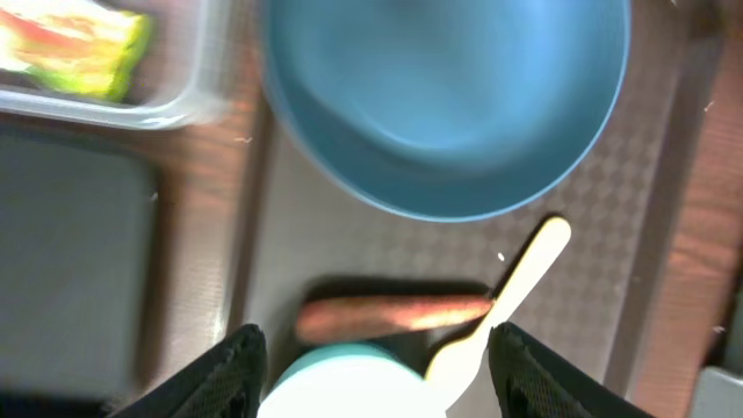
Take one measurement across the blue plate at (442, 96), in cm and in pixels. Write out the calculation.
True size ≈ 18.3 cm
Edges: (278, 110), (610, 110)
Size in pixels = 610 − 278 = 332 px
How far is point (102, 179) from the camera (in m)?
0.224
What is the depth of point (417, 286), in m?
0.261
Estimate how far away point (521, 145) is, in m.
0.242
